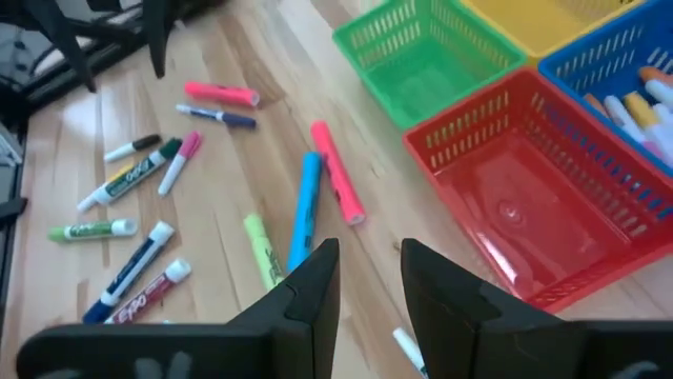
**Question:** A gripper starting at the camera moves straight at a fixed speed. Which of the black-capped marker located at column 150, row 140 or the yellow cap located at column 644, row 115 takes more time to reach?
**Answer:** the black-capped marker

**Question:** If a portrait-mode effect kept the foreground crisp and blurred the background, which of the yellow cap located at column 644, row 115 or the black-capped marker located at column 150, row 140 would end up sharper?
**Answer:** the yellow cap

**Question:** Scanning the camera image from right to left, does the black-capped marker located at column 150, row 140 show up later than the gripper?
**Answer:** yes

